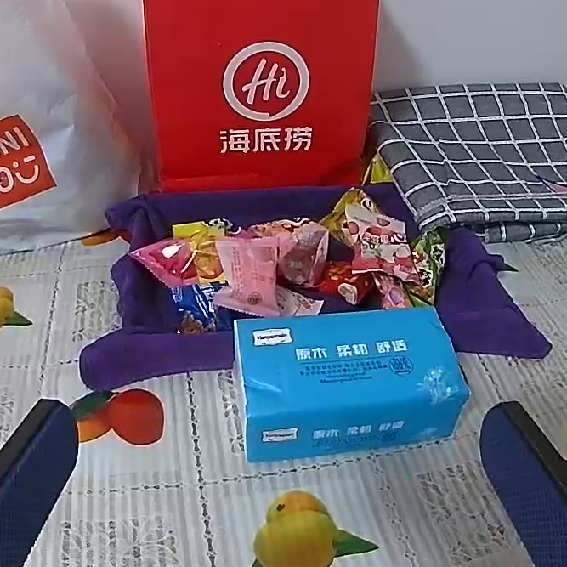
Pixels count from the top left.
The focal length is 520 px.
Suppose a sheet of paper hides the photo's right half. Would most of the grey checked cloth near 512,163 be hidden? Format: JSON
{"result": "yes"}
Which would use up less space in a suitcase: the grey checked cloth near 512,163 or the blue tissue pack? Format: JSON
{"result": "the blue tissue pack"}
